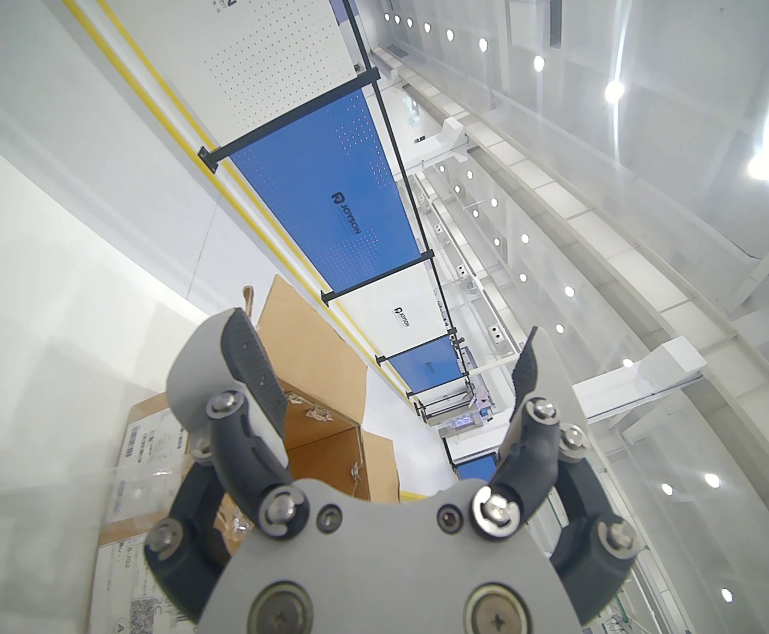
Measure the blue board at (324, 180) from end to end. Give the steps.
Physical span ≈ 134.8 cm
Endpoints: (295, 122), (372, 276)
Span in pixels = sqrt((372 - 295)^2 + (276 - 122)^2) = 172 px
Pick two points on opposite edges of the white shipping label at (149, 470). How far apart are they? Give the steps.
Physical span ≈ 9.6 cm
Endpoints: (139, 515), (164, 410)
Span in pixels = sqrt((164 - 139)^2 + (515 - 410)^2) = 108 px
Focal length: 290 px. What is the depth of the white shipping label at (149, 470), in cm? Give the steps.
Depth = focal length * physical span / span in pixels = 290 * 9.6 / 108 = 25.8 cm
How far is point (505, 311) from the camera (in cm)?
791.3
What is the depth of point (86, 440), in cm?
26.6
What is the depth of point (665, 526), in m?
5.287
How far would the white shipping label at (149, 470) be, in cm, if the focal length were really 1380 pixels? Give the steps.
Depth = focal length * physical span / span in pixels = 1380 * 9.6 / 108 = 122.7 cm
